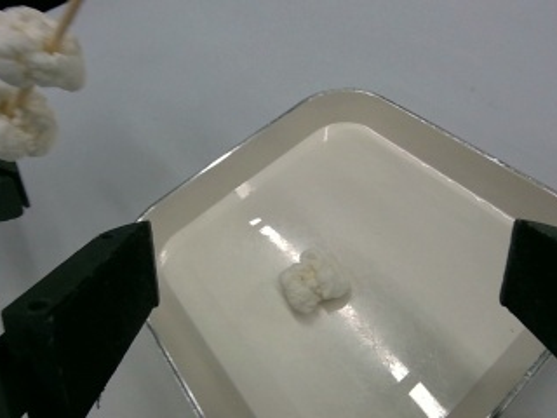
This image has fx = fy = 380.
I'm checking: the shallow white tray near (463, 148) further than 10 cm from the camera?
Yes
